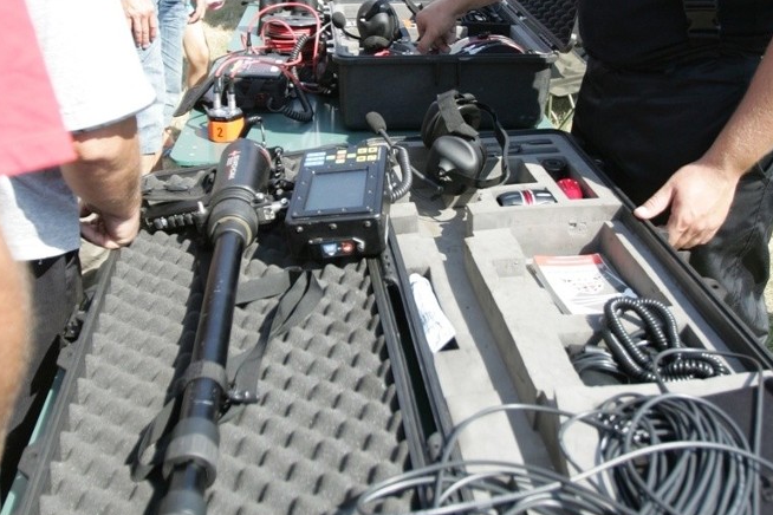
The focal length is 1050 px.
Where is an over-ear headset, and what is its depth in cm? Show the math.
Location: (460, 142)
Edges: (448, 92), (471, 188)
Apparent size = √((471 − 448)² + (188 − 92)²) = 99 px
True size ≈ 14.2 cm
Distance from the camera = focal length × true size / apparent size = 1050 × 14.2 / 99 = 150.6 cm
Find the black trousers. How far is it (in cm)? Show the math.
Location: (679, 137)
Edges: (597, 62), (766, 333)
Apparent size = √((766 − 597)² + (333 − 62)²) = 319 px
True size ≈ 49.7 cm
Distance from the camera = focal length × true size / apparent size = 1050 × 49.7 / 319 = 163.6 cm
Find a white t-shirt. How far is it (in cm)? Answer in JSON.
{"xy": [56, 1], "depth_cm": 113.1}
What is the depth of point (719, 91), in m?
1.538
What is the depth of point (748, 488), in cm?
92.1
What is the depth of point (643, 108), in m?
1.621
